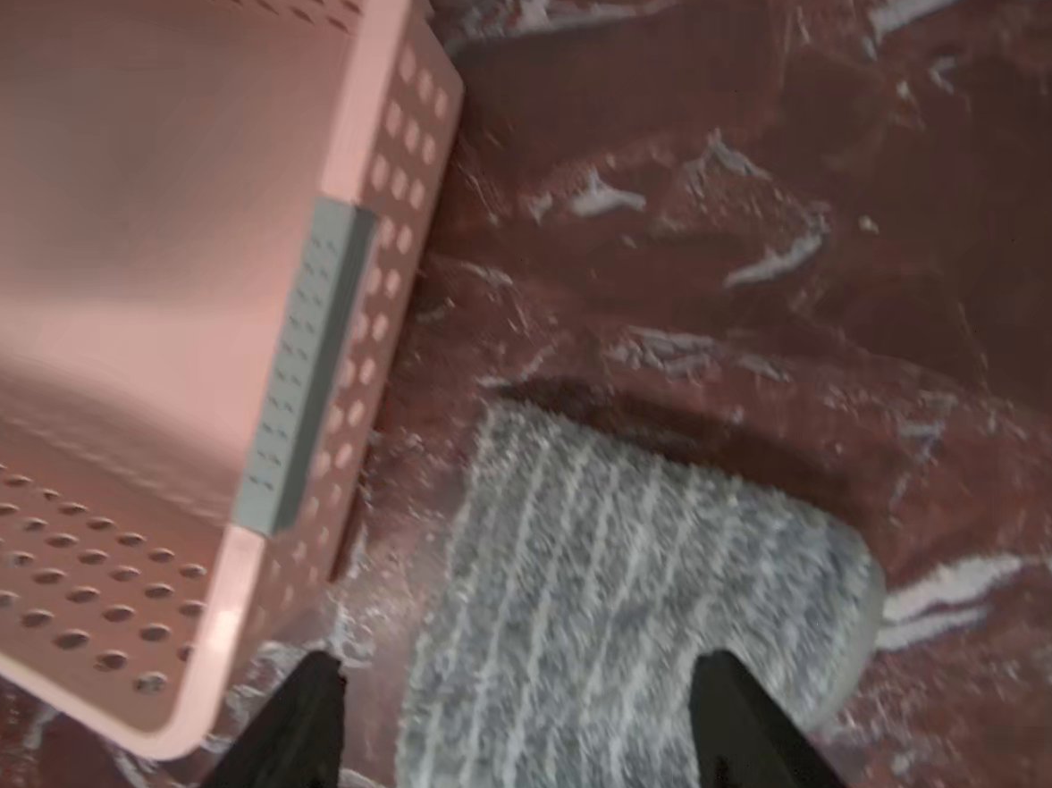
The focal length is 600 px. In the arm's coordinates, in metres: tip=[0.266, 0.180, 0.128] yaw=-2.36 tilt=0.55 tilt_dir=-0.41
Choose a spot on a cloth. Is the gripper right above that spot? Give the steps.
Cloth: at (598, 554)
Where the gripper would land: (582, 532)
Error right in the image ≈ 0.004 m
Error up in the image ≈ -0.006 m
Image right, in the arm's axes = (cos(yaw), sin(yaw)) = (cos(-2.36), sin(-2.36)) = (-0.710, -0.704)
Image up, in the arm's axes = (-sin(yaw), cos(yaw)) = (0.704, -0.710)
Move = error right × image right + error up × image up = 0.004 × (-0.710, -0.704) + (-0.006) × (0.704, -0.710) = (-0.007, 0.001) m
Target = tip + move = (0.266, 0.180) + (-0.007, 0.001) = (0.259, 0.181) m
Length of the move = √((-0.007)² + 0.001²) = 0.007 m
Lined up (within 0.02 m)? 0.007 < 0.02, so yes
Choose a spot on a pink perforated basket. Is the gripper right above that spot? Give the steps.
Pink perforated basket: at (138, 183)
Where the gripper would land: (582, 532)
Error right in the image ≈ -0.193 m
Error up in the image ≈ 0.119 m
Image right, in the arm's axes = (cos(yaw), sin(yaw)) = (cos(-2.36), sin(-2.36)) = (-0.710, -0.704)
Image up, in the arm's axes = (-sin(yaw), cos(yaw)) = (0.704, -0.710)
Move = error right × image right + error up × image up = -0.193 × (-0.710, -0.704) + 0.119 × (0.704, -0.710) = (0.221, 0.051) m
Target = tip + move = (0.266, 0.180) + (0.221, 0.051) = (0.487, 0.231) m
Length of the move = √(0.221² + 0.051²) = 0.227 m
Lined up (within 0.02 m)? 0.227 ≥ 0.02, so no
